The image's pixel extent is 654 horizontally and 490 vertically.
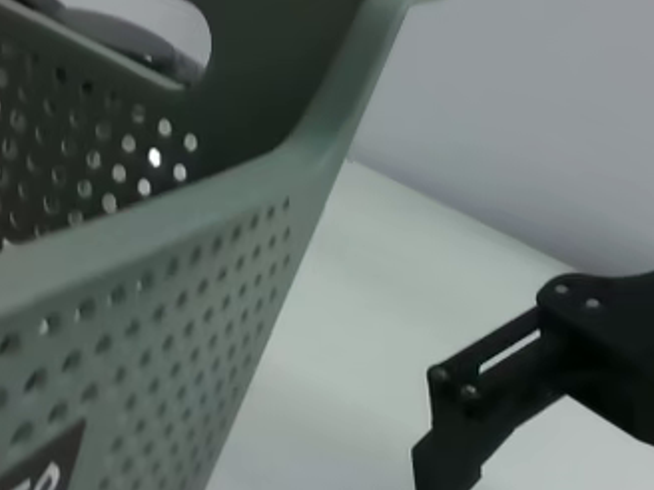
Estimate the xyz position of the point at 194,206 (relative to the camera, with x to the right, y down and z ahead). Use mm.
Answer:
(-23, -7, 213)

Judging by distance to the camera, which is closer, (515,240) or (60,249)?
(60,249)

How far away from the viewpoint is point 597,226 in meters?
0.814

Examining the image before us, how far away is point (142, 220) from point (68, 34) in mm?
200

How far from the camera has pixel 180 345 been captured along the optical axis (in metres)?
0.253

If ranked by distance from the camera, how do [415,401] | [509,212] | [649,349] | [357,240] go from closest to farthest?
[649,349] → [415,401] → [357,240] → [509,212]

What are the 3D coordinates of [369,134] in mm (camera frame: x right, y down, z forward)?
(30, -77, 848)

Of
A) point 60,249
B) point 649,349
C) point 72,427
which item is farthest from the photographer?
point 649,349

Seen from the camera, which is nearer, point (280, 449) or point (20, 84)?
point (20, 84)

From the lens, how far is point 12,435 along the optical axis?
0.194m

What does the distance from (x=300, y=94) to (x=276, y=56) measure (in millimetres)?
13

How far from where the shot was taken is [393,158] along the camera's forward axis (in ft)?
2.776

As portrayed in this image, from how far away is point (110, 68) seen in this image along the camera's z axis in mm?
376

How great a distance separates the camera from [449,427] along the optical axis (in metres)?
0.320

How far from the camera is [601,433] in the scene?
0.577 m

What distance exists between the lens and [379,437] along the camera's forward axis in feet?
1.626

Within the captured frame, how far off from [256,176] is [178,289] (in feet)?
0.090

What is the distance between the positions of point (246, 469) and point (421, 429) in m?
0.104

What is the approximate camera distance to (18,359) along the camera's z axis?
0.184 m

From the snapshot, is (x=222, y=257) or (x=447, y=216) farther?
(x=447, y=216)

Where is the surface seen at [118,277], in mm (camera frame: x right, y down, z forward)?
(-35, 6, 203)

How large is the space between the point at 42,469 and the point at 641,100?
2.109 ft

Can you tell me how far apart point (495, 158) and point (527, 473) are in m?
0.348
